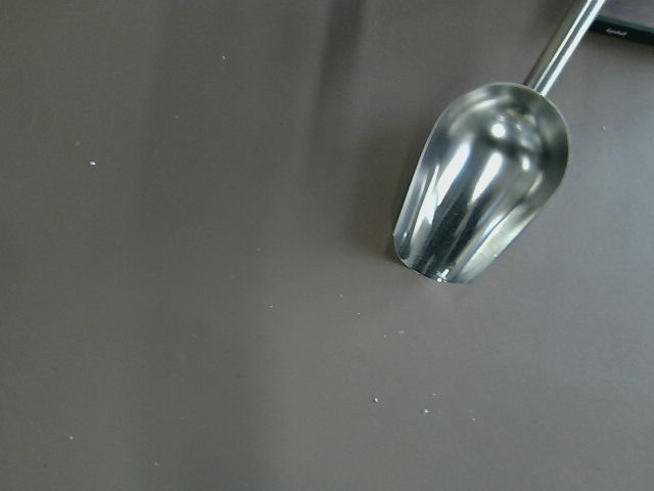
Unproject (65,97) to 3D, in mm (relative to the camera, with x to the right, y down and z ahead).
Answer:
(-194, -108, 348)

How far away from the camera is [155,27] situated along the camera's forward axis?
1.152ft

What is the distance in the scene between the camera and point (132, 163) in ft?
1.149

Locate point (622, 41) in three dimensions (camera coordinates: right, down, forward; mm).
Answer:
(231, -159, 369)

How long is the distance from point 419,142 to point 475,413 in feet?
0.697

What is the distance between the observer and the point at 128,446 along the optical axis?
0.349 metres

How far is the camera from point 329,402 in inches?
14.07

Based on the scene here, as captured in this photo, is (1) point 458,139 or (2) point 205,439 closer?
(1) point 458,139

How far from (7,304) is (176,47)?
22.6 cm

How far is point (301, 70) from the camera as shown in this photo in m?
0.357

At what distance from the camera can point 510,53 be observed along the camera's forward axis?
14.37 inches

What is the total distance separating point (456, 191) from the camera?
340 mm

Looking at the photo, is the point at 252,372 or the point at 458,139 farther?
the point at 252,372

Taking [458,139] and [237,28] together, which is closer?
[458,139]

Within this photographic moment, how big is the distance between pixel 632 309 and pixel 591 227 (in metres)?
0.072

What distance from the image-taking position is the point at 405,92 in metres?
0.361

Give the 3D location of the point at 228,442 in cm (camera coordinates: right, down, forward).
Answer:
(-7.5, 14.8, 35.3)

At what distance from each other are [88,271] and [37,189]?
71mm

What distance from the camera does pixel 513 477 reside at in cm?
36.4

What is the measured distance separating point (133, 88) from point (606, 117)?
36.3cm

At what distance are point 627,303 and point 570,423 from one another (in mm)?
104
